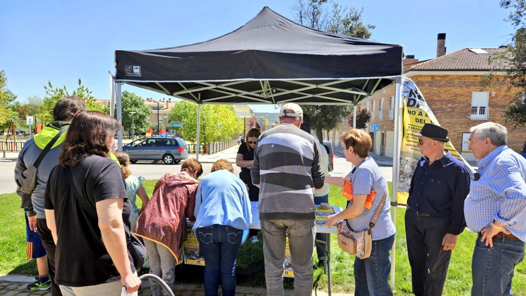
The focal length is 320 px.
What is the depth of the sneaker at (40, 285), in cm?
344.3
